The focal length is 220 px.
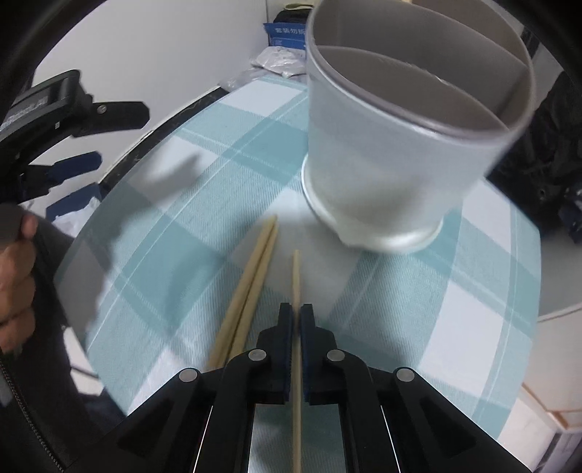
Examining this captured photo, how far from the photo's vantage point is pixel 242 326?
0.412 feet

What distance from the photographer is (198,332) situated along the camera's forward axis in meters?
0.125

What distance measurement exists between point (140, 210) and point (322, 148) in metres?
0.159

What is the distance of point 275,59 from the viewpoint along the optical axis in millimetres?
783

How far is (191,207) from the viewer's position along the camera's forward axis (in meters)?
0.160

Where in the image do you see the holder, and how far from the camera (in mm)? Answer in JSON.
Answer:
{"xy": [400, 153], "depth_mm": 71}

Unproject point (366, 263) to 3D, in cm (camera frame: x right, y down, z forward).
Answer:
(4.6, 0.8, 14.7)

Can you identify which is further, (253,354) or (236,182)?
(236,182)

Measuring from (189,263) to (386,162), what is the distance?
5.30 inches

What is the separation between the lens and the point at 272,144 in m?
0.189

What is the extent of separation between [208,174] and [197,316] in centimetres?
11.7

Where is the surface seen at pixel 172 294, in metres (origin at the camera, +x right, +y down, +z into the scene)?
(-0.085, 0.029, 0.134)

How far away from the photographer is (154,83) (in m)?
0.567

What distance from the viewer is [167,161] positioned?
0.587 feet

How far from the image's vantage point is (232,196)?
0.165 meters

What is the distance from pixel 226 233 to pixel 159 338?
8.8 centimetres

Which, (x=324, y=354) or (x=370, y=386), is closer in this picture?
(x=370, y=386)

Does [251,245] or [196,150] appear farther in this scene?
[196,150]
